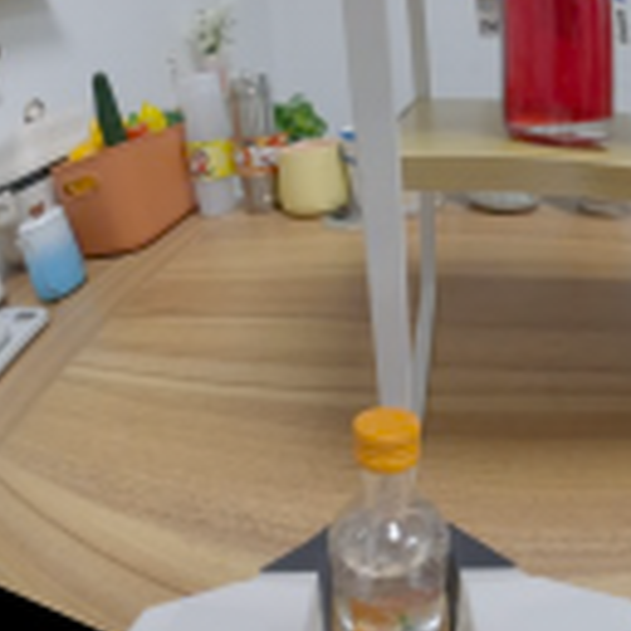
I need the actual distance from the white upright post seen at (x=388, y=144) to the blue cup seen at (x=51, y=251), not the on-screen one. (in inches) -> About 19.3in.
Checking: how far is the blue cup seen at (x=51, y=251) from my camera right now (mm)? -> 449mm, roughly.
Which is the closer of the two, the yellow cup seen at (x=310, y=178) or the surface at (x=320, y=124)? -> The yellow cup seen at (x=310, y=178) is in front.
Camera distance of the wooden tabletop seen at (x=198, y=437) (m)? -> I'd estimate 0.251m.
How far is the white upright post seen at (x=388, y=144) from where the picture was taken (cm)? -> Close to 10.5cm.
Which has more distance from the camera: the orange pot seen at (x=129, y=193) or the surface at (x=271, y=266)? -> My answer is the orange pot seen at (x=129, y=193).
